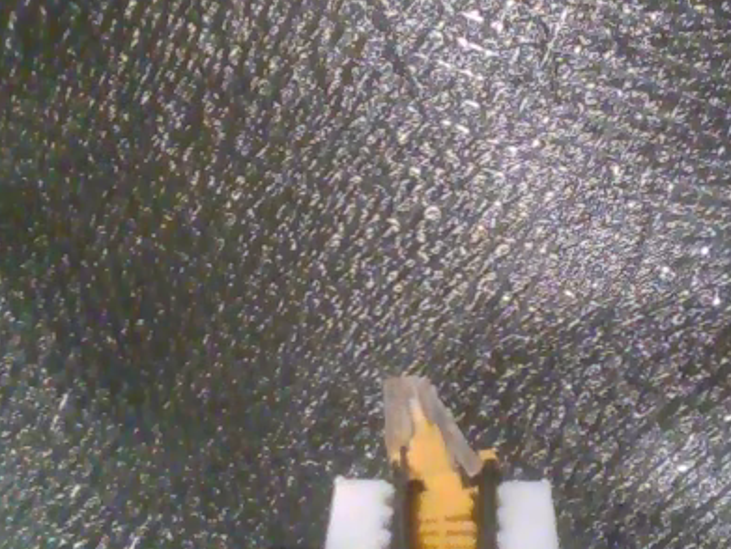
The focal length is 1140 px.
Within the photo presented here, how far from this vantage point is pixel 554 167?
14.02 inches

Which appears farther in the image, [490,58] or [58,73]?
[58,73]

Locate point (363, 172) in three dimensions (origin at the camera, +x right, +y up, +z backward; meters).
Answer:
(-0.001, 0.033, -0.370)

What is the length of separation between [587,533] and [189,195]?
0.670 feet

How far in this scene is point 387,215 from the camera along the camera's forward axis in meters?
0.366

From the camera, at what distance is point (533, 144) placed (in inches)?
14.12

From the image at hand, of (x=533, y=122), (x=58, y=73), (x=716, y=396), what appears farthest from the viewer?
(x=58, y=73)

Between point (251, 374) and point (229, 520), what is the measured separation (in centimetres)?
4.6

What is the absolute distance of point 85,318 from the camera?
385 mm

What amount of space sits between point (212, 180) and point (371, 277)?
64mm

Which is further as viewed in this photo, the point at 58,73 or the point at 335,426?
the point at 58,73

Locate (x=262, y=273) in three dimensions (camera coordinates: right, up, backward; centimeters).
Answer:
(-3.3, 0.0, -37.3)

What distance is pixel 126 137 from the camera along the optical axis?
1.280ft

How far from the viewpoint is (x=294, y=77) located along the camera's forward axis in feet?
1.246

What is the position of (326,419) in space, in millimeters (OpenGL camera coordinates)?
(-12, -46, -360)

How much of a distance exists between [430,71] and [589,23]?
53 millimetres

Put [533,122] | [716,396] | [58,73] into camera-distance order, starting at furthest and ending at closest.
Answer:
[58,73] > [533,122] > [716,396]

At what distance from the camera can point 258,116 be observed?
38.1cm

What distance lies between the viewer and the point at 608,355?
342 mm

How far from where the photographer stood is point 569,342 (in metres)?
0.346

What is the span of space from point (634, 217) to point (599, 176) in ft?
0.057

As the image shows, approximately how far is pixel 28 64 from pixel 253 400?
0.465ft

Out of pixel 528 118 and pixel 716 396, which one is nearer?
pixel 716 396
